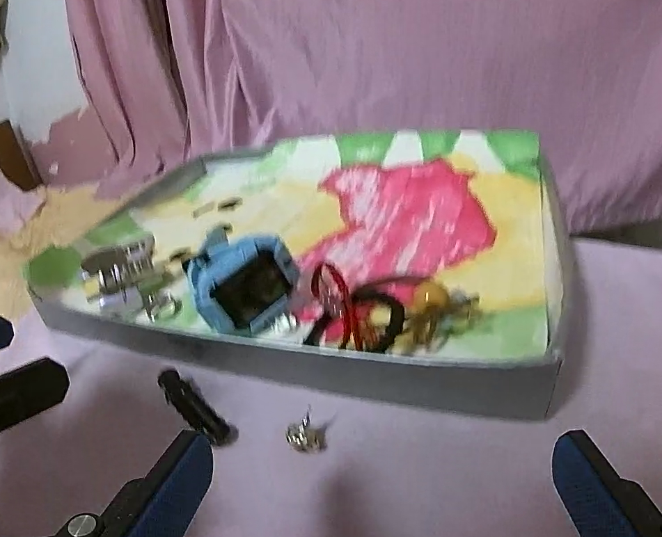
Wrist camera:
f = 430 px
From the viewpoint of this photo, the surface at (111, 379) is 217 millimeters away.
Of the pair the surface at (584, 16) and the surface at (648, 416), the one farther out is the surface at (584, 16).
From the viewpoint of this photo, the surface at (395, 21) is 830 millimeters away.
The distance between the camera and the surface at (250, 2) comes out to 877 millimeters.
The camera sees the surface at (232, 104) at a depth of 939 millimeters.
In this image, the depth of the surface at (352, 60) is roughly 897 millimeters.
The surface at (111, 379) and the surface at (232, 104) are 856 millimeters apart.
